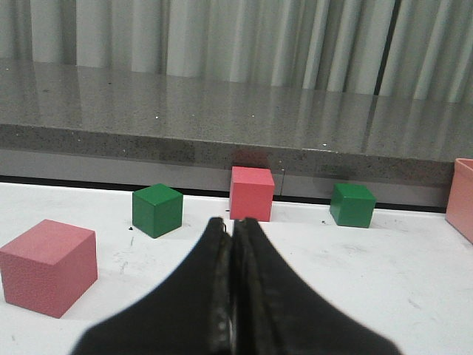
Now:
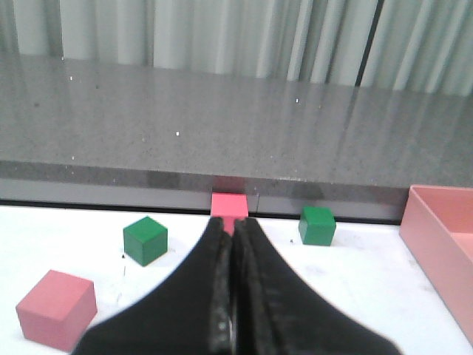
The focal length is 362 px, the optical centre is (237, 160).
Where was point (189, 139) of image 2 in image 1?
[206, 119]
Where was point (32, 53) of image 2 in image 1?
[45, 61]
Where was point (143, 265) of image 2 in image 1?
[154, 237]
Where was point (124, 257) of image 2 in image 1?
[132, 228]
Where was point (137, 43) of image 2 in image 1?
[152, 51]
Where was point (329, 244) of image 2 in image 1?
[368, 226]
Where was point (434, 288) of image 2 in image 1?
out of view
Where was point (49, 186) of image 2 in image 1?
[51, 158]
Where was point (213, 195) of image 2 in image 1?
[234, 167]
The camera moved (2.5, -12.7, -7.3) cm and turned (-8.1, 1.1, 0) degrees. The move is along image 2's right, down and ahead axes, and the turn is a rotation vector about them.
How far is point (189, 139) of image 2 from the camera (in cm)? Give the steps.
Same point in image 1: (206, 119)
Lens distortion: small
Corrected for the turn = (206, 119) rotated by (8.1, -1.1, 0) degrees = (198, 66)
Parallax in y = 66 - 139 = -73 px
Pixels from centre = 66 - 160 = -94 px
Depth = (focal length * move down - pixels from centre * move ahead) / parallax = (362 * (-12.7) - (-94) * (-7.3)) / (-73) = (-4597.4 - 686.2) / (-73) = -5283.6 / (-73) = 72.4 cm
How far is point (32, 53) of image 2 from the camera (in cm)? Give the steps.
Same point in image 1: (45, 61)
Lens distortion: small
Corrected for the turn = (45, 61) rotated by (8.1, -1.1, 0) degrees = (26, 2)
Parallax in y = 2 - 53 = -51 px
Pixels from centre = 2 - 160 = -158 px
Depth = (focal length * move down - pixels from centre * move ahead) / parallax = (362 * (-12.7) - (-158) * (-7.3)) / (-51) = (-4597.4 - 1153.4) / (-51) = -5750.8 / (-51) = 112.8 cm
